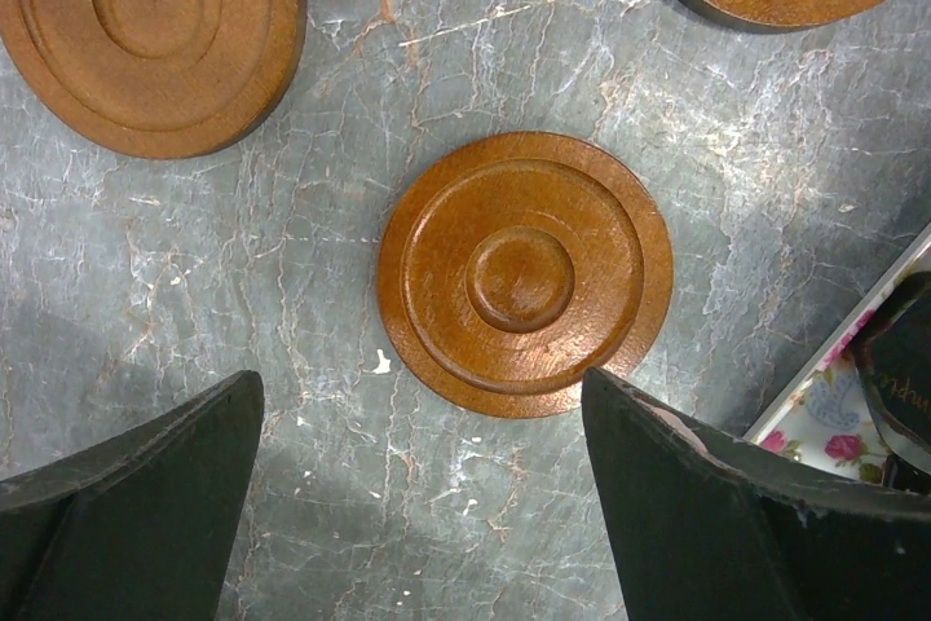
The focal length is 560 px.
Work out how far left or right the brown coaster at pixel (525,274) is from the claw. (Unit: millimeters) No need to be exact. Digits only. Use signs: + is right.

40

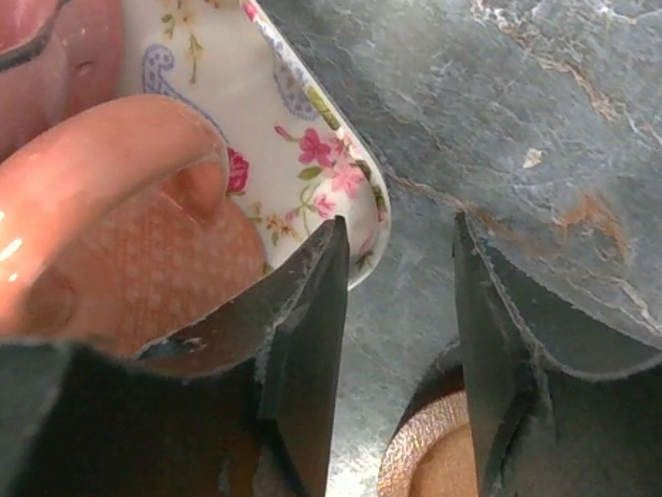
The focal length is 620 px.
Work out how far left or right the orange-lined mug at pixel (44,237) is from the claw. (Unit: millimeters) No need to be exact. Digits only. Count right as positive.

-51

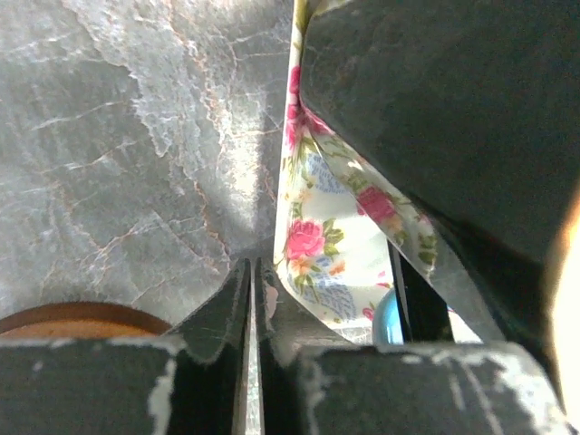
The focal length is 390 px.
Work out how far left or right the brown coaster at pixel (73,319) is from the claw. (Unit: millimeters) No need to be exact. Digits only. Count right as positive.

-63

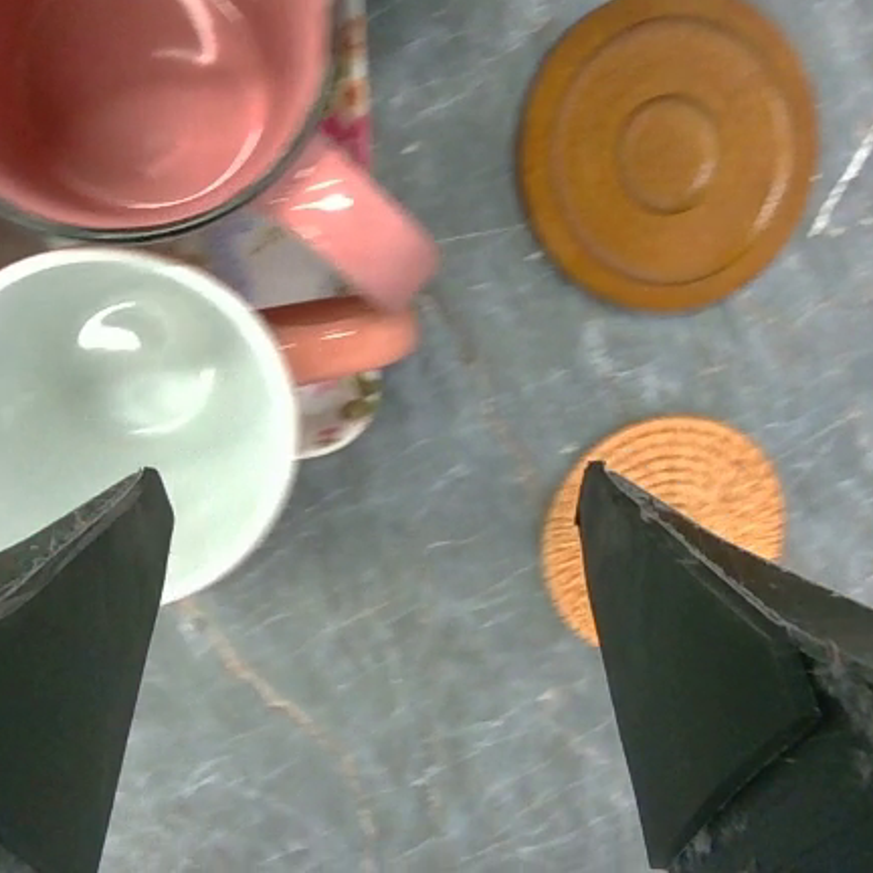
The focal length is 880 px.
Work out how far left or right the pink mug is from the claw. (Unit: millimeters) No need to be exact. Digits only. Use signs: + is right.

-83

